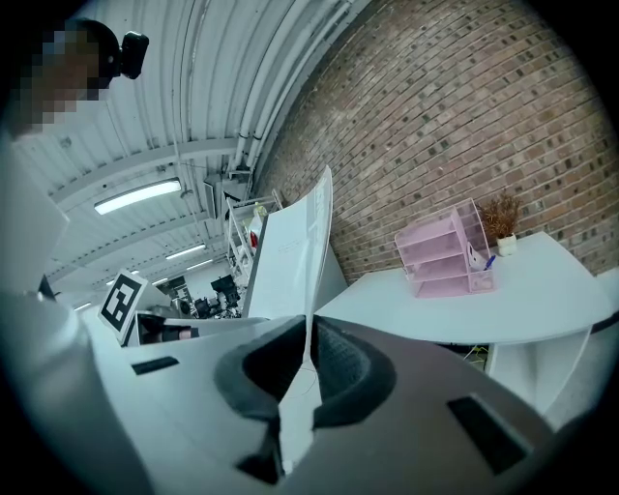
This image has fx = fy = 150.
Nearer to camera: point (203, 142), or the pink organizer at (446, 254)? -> the pink organizer at (446, 254)
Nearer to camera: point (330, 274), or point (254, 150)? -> point (330, 274)
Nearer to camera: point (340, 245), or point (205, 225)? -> point (340, 245)
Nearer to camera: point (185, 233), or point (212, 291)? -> point (185, 233)
